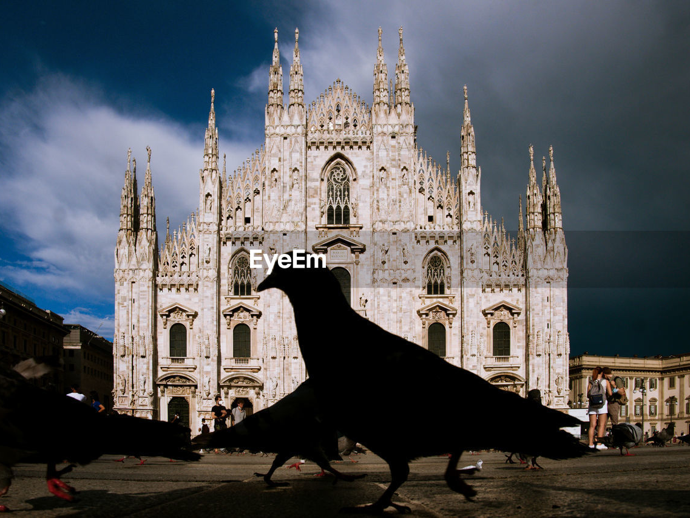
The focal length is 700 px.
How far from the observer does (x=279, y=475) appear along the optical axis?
7097mm

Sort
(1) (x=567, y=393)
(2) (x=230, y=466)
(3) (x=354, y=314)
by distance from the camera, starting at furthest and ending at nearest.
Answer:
(1) (x=567, y=393) → (2) (x=230, y=466) → (3) (x=354, y=314)

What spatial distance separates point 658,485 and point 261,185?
3037cm

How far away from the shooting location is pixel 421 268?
106ft

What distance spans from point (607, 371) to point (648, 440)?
753 inches

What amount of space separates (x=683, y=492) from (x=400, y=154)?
3015 cm

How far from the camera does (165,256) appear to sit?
3238 centimetres

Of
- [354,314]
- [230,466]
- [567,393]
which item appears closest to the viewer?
[354,314]

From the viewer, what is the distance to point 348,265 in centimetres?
3253

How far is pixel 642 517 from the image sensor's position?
2.73 meters

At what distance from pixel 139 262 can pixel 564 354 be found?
19440 millimetres

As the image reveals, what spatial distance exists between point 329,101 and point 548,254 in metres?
12.7

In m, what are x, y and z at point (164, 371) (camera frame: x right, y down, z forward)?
(-8.06, 5.02, 31.20)

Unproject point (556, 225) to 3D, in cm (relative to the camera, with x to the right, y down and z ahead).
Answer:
(980, -155, 3231)

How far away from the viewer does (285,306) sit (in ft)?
104

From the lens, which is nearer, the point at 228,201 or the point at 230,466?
the point at 230,466

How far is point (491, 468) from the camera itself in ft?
26.8

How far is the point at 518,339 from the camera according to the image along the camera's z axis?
31.6 meters

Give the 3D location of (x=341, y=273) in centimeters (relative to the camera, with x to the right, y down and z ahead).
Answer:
(-17, 68, 3272)

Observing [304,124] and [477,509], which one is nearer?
[477,509]

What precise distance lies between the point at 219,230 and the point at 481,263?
1226 centimetres

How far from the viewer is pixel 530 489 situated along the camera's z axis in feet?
13.7

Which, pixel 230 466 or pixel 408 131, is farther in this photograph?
pixel 408 131
